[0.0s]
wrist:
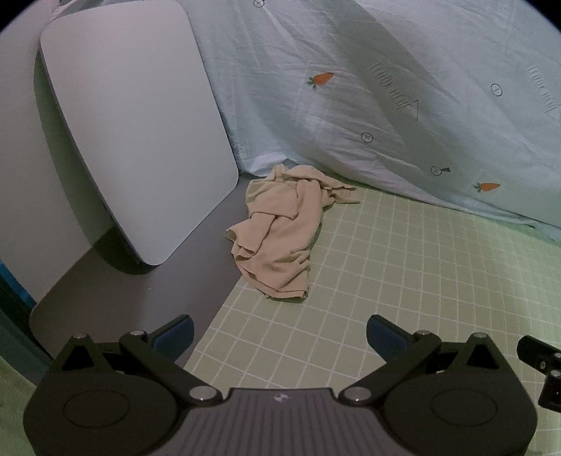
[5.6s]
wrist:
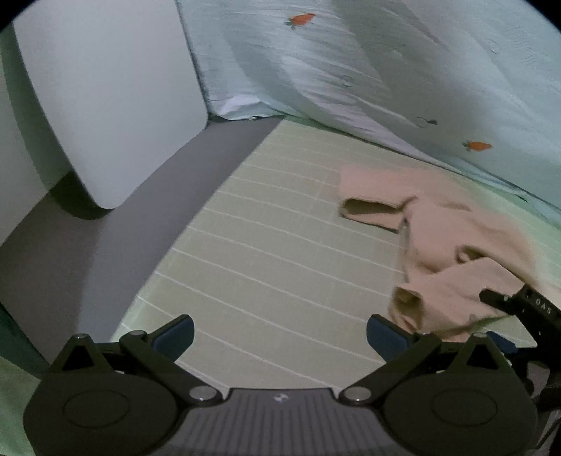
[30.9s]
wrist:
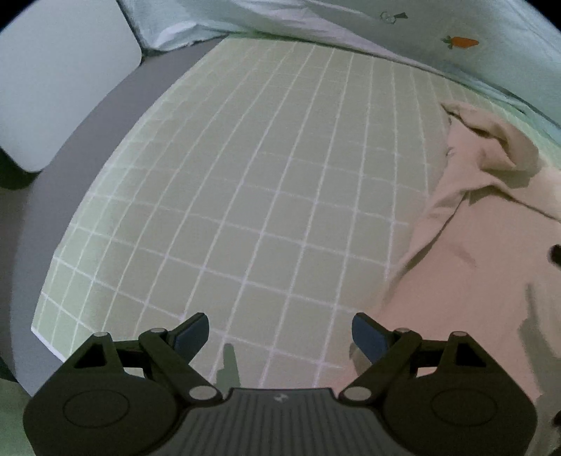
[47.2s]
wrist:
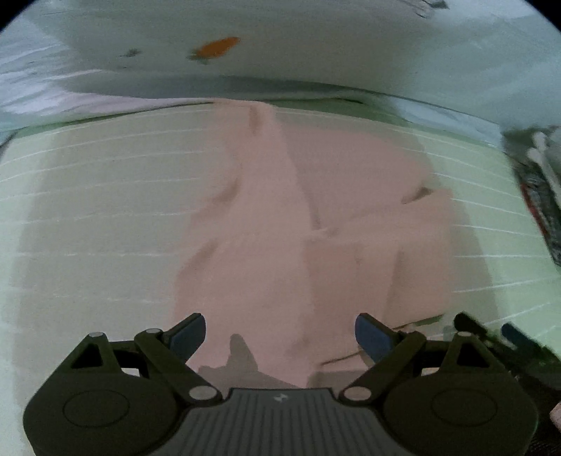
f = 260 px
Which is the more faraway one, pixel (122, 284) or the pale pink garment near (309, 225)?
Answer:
the pale pink garment near (309, 225)
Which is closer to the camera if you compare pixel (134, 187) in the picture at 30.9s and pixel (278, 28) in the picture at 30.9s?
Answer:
pixel (134, 187) in the picture at 30.9s
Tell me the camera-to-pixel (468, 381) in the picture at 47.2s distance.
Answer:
approximately 52 mm
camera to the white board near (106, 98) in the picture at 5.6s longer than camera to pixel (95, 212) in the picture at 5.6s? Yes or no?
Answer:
no
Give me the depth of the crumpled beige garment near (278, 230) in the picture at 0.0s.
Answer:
approximately 508 mm
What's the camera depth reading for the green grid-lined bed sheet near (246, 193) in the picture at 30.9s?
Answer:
approximately 266 mm
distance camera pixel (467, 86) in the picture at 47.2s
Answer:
approximately 339 mm
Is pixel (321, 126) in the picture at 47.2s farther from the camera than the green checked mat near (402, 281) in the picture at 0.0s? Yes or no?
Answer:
no
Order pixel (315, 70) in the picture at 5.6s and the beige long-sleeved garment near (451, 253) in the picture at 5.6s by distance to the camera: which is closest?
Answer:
the beige long-sleeved garment near (451, 253) in the picture at 5.6s
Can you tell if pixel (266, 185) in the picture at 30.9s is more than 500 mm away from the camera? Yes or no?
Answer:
no
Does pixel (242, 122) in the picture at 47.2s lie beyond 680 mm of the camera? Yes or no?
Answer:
no
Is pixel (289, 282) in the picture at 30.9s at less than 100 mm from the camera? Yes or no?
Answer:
no
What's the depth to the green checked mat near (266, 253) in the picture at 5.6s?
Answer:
approximately 370 mm
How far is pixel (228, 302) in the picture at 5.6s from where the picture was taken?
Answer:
approximately 324 mm
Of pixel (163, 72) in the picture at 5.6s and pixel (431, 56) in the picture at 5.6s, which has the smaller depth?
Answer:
pixel (431, 56) in the picture at 5.6s
